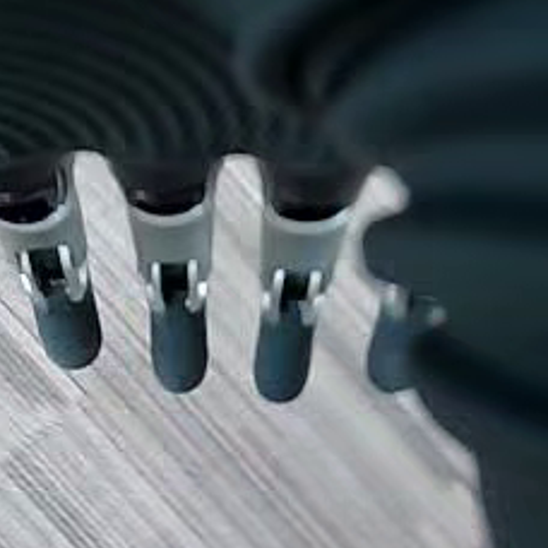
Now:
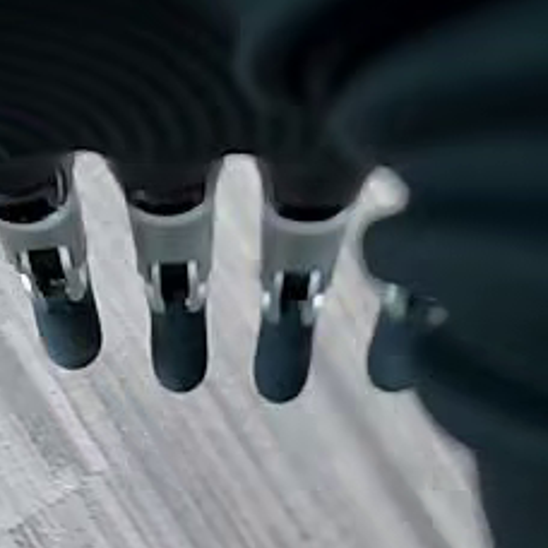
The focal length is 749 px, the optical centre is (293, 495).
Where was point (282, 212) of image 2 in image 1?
on the gripper
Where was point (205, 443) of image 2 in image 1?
hidden
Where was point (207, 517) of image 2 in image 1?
[184, 430]
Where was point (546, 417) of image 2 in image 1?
on the gripper
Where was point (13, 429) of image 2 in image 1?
out of view
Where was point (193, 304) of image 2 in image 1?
on the gripper
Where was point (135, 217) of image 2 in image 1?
on the gripper
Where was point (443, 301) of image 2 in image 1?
on the gripper
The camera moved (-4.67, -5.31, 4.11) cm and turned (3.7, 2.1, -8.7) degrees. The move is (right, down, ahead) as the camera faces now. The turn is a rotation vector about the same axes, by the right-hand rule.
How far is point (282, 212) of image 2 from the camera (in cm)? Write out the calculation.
In image 1: it moves with the camera, so can't triangulate
Estimated depth: about 12.6 cm
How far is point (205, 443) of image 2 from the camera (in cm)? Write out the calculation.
In image 1: hidden, so can't triangulate
Estimated depth: about 68.4 cm
